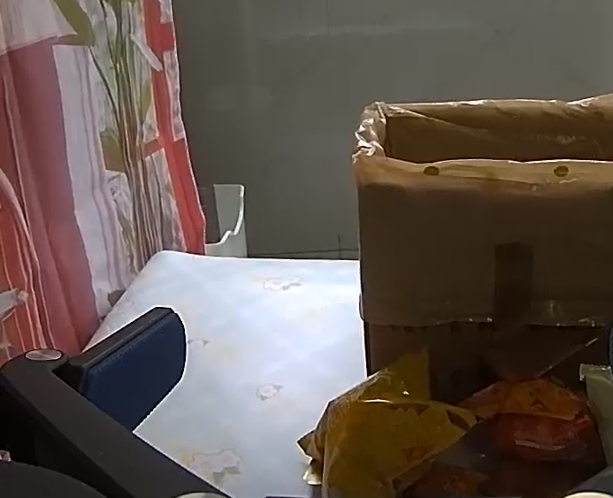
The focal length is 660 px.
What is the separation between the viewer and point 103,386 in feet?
0.363

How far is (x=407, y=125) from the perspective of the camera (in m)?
0.605

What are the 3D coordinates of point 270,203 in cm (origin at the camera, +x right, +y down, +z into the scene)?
(-10.2, -12.5, 185.8)

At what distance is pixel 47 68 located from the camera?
63.1cm

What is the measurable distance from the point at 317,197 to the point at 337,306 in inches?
45.45

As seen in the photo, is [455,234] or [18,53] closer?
[455,234]

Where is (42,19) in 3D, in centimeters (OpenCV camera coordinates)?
(-27.8, -22.4, 61.0)

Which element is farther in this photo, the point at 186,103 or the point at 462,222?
the point at 186,103

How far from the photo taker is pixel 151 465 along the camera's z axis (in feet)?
0.245

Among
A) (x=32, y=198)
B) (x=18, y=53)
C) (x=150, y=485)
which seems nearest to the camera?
(x=150, y=485)

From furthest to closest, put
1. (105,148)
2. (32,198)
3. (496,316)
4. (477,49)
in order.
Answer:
(477,49) → (105,148) → (32,198) → (496,316)

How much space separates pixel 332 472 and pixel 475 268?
0.177m

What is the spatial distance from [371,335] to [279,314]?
21.3 cm

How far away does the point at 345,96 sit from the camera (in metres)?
1.705

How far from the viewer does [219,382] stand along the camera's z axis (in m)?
0.607

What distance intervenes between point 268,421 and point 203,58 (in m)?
1.309

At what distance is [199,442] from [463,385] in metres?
0.221

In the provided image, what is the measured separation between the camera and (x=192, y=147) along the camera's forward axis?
1.779 metres

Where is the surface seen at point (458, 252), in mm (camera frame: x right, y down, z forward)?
(107, 3, 461)

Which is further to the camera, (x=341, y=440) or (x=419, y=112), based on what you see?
(x=419, y=112)

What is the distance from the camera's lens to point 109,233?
0.803m

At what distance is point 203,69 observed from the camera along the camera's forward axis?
66.22 inches

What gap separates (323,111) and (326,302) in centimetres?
109.6
